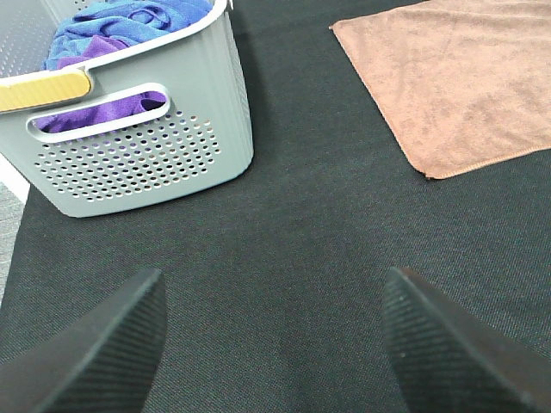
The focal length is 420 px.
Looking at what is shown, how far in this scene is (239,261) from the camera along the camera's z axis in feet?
1.331

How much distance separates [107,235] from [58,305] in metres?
0.081

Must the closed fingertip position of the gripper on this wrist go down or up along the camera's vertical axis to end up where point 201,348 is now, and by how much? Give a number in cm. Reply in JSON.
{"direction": "down", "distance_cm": 10.4}

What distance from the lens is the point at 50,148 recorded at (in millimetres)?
370

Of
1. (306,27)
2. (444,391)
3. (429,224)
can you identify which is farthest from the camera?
(306,27)

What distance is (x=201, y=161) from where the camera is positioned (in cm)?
42.4

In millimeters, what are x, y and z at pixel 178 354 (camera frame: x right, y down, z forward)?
(-80, 140, 358)

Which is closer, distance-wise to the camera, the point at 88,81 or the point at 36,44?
the point at 88,81

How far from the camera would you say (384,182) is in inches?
17.46

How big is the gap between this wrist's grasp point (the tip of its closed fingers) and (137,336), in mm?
39

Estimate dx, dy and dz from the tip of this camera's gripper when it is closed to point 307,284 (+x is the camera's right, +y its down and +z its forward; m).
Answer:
(0.030, 0.055, 0.261)

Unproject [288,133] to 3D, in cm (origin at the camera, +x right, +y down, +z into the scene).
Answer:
(1.8, -6.5, 51.0)

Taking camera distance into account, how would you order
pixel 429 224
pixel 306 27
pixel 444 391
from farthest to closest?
pixel 306 27
pixel 429 224
pixel 444 391

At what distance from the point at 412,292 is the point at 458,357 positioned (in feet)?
0.073

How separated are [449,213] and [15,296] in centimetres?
42.8

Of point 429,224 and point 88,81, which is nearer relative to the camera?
point 88,81

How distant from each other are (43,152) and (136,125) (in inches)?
3.30

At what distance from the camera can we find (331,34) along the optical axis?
62.9 centimetres

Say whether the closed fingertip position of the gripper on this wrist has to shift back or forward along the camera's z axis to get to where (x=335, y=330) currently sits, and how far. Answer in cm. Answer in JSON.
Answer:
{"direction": "forward", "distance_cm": 23.1}

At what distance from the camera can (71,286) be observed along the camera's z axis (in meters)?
0.415

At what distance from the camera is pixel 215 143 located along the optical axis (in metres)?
0.413

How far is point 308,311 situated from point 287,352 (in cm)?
3.9

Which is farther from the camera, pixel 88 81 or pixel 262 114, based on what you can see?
pixel 262 114

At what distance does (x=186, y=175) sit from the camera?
434 millimetres

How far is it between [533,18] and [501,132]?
23.0 cm

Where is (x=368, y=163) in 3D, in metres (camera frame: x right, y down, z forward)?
(0.104, -0.027, 0.463)

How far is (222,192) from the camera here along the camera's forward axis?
465 millimetres
